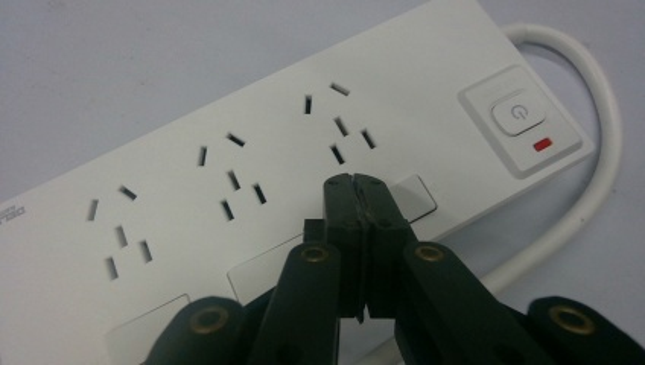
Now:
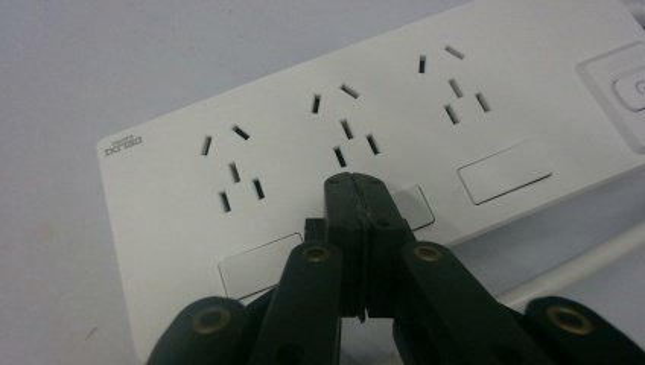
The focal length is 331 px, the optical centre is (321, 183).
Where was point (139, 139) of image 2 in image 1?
[21, 209]
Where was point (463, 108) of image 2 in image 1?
[349, 147]
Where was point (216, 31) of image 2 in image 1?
[118, 79]
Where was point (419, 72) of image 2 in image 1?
[305, 113]
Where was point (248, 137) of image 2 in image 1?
[136, 197]
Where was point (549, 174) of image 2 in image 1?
[435, 207]
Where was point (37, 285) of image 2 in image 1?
out of view
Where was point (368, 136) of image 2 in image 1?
[256, 184]
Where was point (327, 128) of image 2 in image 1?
[214, 180]
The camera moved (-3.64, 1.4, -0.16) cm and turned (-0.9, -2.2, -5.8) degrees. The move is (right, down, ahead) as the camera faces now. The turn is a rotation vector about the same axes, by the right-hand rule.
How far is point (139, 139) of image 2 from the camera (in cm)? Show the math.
Same point in image 1: (21, 209)
Lens distortion: small
Without the rotation = (21, 209) rotated by (0.9, 2.2, 5.8) degrees = (43, 174)
Shift in x = 43 - 139 = -96 px
Pixels from centre = 43 - 321 = -278 px
Depth = (focal length × move right - pixels from centre × move ahead) / shift = (331 × (-3.64) - (-278) × (-0.16)) / (-96) = (-1204.84 - 44.48) / (-96) = -1249.32 / (-96) = 13.0 cm
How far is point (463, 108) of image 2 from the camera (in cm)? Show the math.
Same point in image 1: (349, 147)
Lens distortion: small
Without the rotation = (349, 147) rotated by (0.9, 2.2, 5.8) degrees = (366, 145)
Shift in x = 366 - 463 = -97 px
Pixels from centre = 366 - 321 = 45 px
Depth = (focal length × move right - pixels from centre × move ahead) / shift = (331 × (-3.64) - 45 × (-0.16)) / (-97) = (-1204.84 - (-7.2)) / (-97) = -1197.64 / (-97) = 12.3 cm
